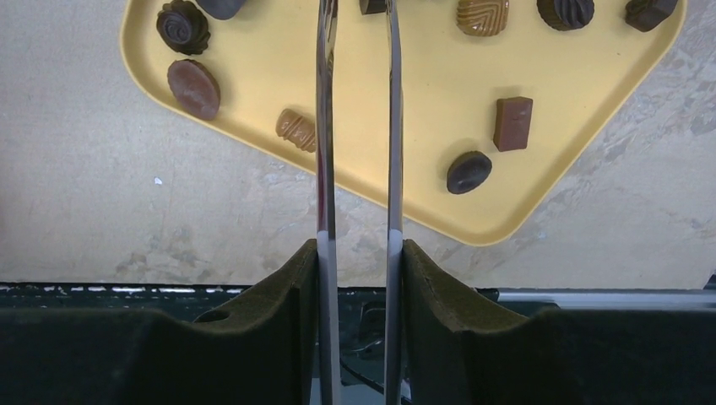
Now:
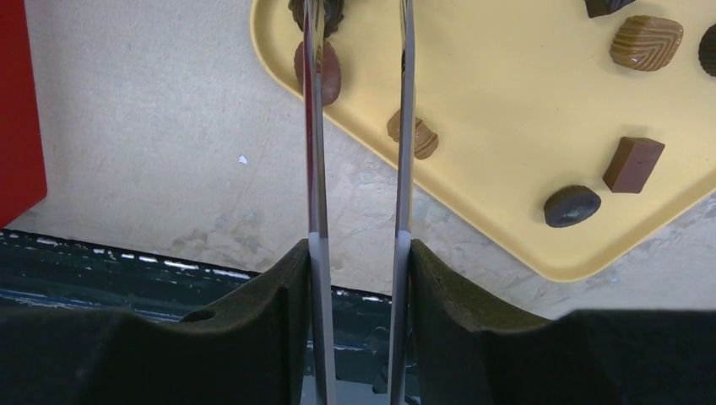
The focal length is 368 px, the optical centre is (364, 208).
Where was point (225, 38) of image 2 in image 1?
[112, 75]
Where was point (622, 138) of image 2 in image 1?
[498, 101]
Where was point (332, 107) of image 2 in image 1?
[221, 120]
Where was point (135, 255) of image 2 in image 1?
[84, 286]
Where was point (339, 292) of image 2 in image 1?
hidden
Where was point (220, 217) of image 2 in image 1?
[152, 237]
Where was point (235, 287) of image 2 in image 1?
[183, 302]
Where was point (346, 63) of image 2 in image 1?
[222, 77]
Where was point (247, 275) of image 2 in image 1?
[192, 289]
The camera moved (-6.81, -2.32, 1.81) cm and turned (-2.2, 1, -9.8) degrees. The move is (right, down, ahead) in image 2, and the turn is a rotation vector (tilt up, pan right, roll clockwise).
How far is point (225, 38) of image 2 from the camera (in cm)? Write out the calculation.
In image 1: (112, 75)
Lens distortion: small
Corrected for the turn = (112, 75) rotated by (2.2, -1, 9.8) degrees = (126, 14)
Disparity in x = 126 − 225 = -99 px
Pixels from centre = 126 − 364 = -238 px
Depth = (focal length × move right − pixels from centre × move ahead) / disparity = (368 × (-6.81) − (-238) × 1.81) / (-99) = (-2506.08 − (-430.78)) / (-99) = -2075.3 / (-99) = 21.0 cm
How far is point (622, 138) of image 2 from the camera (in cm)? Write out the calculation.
In image 1: (498, 101)
Lens distortion: small
Corrected for the turn = (498, 101) rotated by (2.2, -1, 9.8) degrees = (510, 110)
Disparity in x = 510 − 622 = -112 px
Pixels from centre = 510 − 364 = 146 px
Depth = (focal length × move right − pixels from centre × move ahead) / disparity = (368 × (-6.81) − 146 × 1.81) / (-112) = (-2506.08 − 264.26) / (-112) = -2770.34 / (-112) = 24.7 cm
